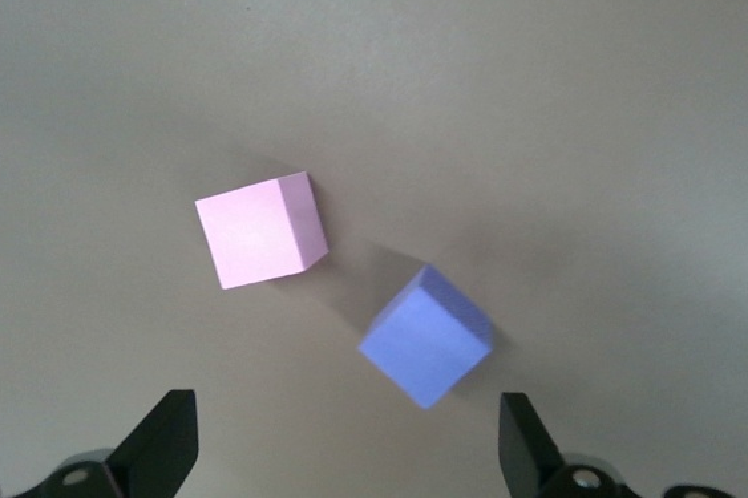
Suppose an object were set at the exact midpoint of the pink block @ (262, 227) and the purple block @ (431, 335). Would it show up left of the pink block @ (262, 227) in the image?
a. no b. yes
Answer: a.
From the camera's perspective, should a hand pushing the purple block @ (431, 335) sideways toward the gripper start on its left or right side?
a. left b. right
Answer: b.
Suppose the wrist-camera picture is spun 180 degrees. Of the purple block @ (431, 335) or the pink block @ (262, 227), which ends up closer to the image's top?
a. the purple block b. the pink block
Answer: a.
